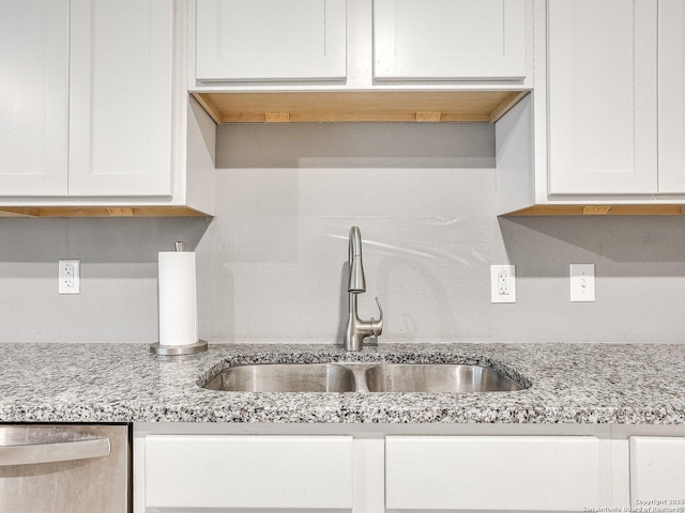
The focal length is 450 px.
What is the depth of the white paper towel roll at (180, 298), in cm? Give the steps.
Edge pixels: (177, 251), (178, 346)
Real size ≈ 28.6 cm
Apparent size = √((178 − 177)² + (346 − 251)²) = 95 px
Distance from the camera = focal length × real size / apparent size = 450 × 28.6 / 95 = 135.5 cm
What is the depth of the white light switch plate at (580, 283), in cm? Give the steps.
Edge pixels: (582, 263), (582, 302)
Real size ≈ 13.5 cm
Apparent size = 302 − 263 = 39 px
Distance from the camera = focal length × real size / apparent size = 450 × 13.5 / 39 = 155.8 cm
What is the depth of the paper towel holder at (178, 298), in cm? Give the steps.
Edge pixels: (175, 242), (190, 354)
Real size ≈ 34.3 cm
Apparent size = √((190 − 175)² + (354 − 242)²) = 113 px
Distance from the camera = focal length × real size / apparent size = 450 × 34.3 / 113 = 136.6 cm
